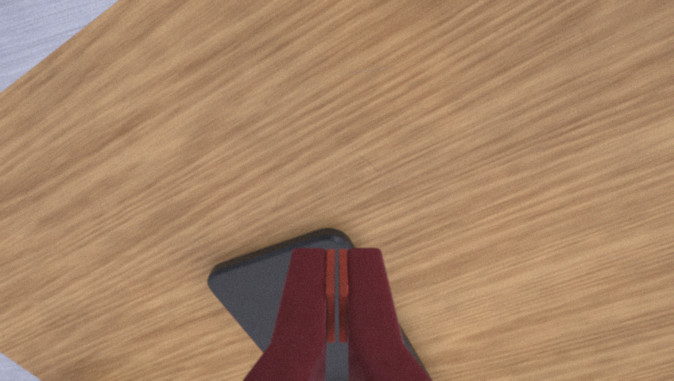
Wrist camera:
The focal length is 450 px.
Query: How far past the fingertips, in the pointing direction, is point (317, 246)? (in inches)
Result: 2.9 inches
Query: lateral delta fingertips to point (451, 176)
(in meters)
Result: right by 0.046 meters
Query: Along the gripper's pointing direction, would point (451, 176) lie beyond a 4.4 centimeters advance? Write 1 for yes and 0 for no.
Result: 1
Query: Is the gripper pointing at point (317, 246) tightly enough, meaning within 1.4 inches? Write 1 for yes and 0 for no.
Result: 0
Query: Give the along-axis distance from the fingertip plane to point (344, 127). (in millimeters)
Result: 80 millimeters
